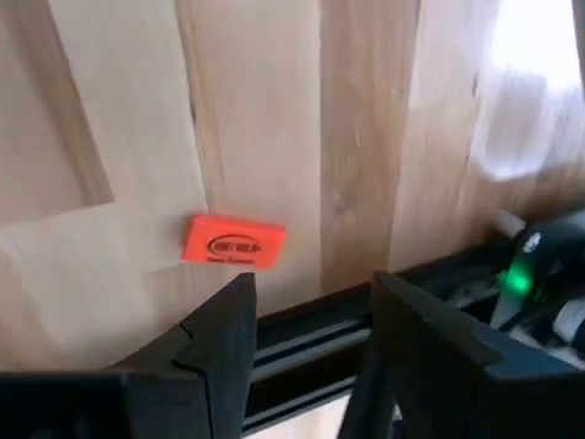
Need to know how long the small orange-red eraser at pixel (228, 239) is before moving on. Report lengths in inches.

about 1.8 inches

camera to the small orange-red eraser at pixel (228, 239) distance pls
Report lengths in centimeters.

about 17.7 centimeters

